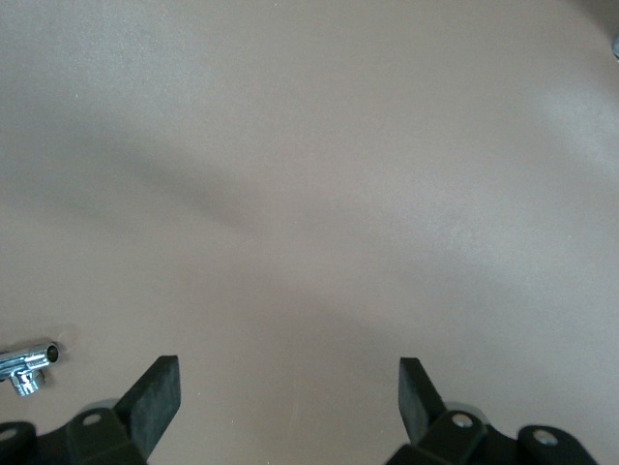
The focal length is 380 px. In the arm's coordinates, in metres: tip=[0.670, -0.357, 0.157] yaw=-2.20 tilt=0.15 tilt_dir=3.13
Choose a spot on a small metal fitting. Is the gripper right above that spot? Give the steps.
Small metal fitting: at (20, 365)
Where the gripper would land: (284, 271)
Offset right in the image: about -0.216 m
Offset up in the image: about -0.066 m
Image right, in the arm's axes = (cos(yaw), sin(yaw)) = (cos(-2.20), sin(-2.20)) = (-0.589, -0.808)
Image up, in the arm's axes = (-sin(yaw), cos(yaw)) = (0.808, -0.589)
Move = offset right * image right + offset up * image up = -0.216 * (-0.589, -0.808) + (-0.066) * (0.808, -0.589) = (0.074, 0.213) m
Goal = tip + move = (0.670, -0.357) + (0.074, 0.213) = (0.744, -0.144) m
Distance to move = sqrt(0.074^2 + 0.213^2) = 0.225 m
Lined up (within 0.02 m)? 0.225 >= 0.02, so no
